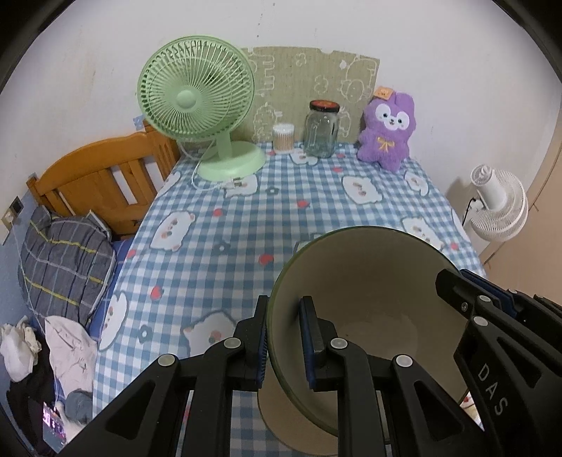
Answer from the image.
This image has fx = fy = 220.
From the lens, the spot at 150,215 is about 39.4 centimeters away.
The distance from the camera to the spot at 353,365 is 6.3 centimeters.
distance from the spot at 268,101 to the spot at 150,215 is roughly 40.5 centimeters
